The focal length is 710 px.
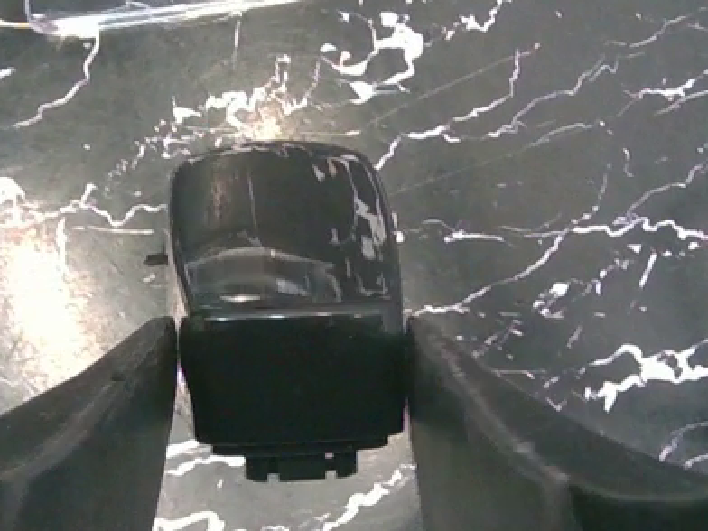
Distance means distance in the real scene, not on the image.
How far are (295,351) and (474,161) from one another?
21.5 centimetres

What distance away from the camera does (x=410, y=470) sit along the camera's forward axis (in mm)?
340

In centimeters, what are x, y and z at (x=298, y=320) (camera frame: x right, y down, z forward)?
(-1.1, 1.0, 13.5)

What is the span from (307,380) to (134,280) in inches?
7.66

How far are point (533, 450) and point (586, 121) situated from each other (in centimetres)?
28.4

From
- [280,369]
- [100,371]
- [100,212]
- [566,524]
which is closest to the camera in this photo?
[566,524]

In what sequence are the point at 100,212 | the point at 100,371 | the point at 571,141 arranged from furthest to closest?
1. the point at 571,141
2. the point at 100,212
3. the point at 100,371

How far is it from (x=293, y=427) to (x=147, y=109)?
209 mm

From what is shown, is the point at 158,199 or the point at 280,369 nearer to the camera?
the point at 280,369

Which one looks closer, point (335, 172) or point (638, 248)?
point (335, 172)

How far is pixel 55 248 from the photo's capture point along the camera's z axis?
0.995 feet

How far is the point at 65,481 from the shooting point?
7.8 cm

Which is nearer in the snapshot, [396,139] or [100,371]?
[100,371]

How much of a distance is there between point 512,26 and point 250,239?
0.23 meters

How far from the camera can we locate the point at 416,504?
1.120ft

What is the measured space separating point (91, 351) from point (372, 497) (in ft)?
0.48

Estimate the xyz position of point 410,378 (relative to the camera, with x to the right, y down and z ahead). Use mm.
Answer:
(11, 22, 142)

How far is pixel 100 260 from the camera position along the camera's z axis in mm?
307

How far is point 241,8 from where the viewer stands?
307 mm

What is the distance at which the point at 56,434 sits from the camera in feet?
0.27

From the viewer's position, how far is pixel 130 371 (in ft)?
0.36

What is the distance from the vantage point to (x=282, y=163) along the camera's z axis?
14.9 centimetres

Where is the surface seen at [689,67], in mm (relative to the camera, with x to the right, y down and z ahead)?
(158, -94, 344)
